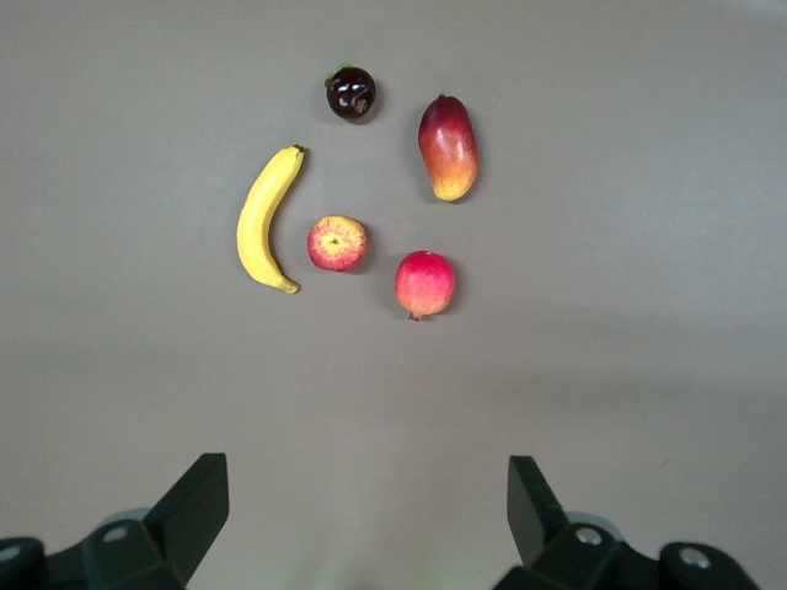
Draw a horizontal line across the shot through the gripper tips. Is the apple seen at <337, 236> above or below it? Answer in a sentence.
In the shot, the apple seen at <337, 236> is above the gripper tips.
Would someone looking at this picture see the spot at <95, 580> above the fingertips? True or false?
False.
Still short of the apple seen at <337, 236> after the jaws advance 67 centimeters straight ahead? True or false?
False
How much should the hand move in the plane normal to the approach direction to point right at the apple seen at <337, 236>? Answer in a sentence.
The alignment correction needed for the apple seen at <337, 236> in the tool frame is 6.3 centimeters left and 10.2 centimeters up.
